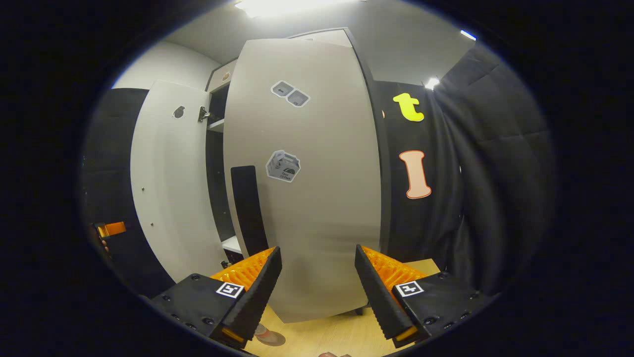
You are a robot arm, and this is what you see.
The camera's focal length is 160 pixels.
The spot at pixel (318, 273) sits 0.255 meters from the camera.
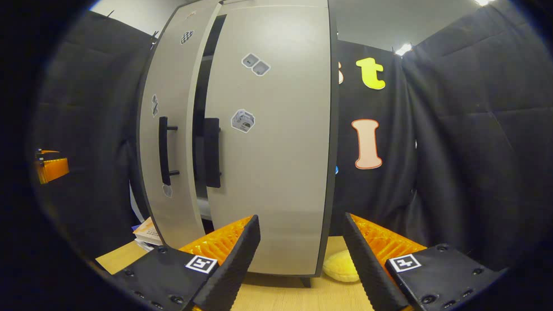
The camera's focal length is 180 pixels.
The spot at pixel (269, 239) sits 0.329 meters from the camera.
